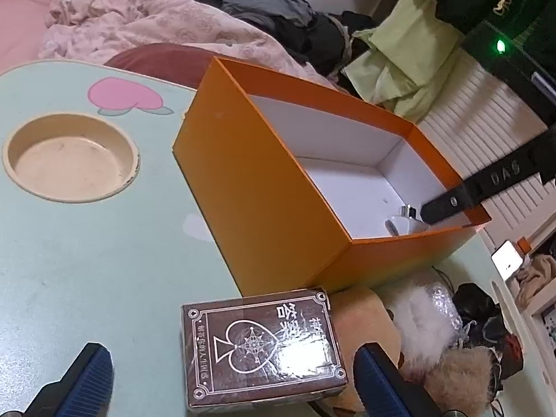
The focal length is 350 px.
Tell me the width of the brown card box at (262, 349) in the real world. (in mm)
54 mm

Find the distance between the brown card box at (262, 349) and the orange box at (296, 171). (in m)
0.067 m

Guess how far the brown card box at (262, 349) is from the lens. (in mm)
118 mm

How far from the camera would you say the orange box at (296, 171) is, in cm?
12.8 cm

